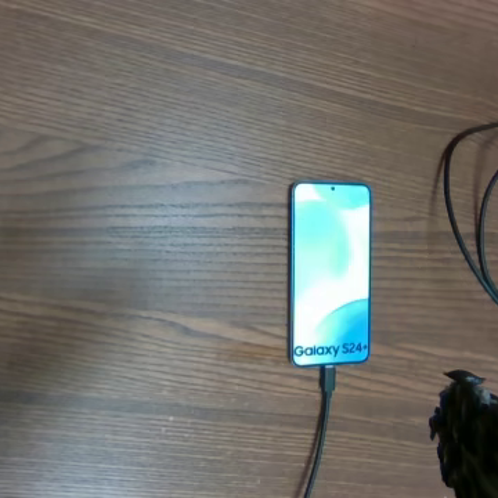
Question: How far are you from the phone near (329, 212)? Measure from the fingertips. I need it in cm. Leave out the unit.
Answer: 32.1

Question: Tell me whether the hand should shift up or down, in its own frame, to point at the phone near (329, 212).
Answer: down

